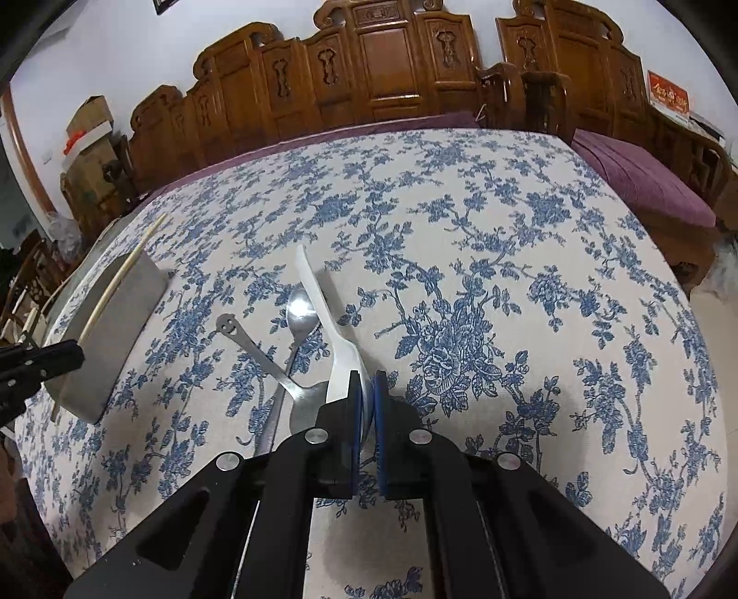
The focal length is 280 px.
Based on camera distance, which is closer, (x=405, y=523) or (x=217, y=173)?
(x=405, y=523)

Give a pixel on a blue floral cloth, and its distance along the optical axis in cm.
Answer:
(507,276), 18.8 cm

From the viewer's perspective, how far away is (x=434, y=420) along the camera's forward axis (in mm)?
139

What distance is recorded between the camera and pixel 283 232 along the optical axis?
288 mm

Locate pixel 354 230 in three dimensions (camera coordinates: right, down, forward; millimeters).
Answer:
(-12, -76, 261)

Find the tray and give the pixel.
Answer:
[120, 318]

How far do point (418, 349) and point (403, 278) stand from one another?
0.061 m

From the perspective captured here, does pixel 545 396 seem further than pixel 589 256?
No

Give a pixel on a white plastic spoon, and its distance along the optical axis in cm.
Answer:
(318, 295), 16.9 cm

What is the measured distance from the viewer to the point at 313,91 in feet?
2.982

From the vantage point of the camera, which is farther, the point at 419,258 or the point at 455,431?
the point at 419,258

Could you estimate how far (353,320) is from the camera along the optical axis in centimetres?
19.3

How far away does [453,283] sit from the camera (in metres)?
0.195

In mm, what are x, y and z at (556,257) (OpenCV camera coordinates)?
(153, -44, 191)

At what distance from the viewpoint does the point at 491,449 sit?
12.1cm

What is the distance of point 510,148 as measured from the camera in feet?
1.124

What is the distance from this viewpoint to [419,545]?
9.8cm

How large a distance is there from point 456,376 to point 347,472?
101mm

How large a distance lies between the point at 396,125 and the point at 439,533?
1070mm

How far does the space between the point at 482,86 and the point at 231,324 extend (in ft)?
3.396
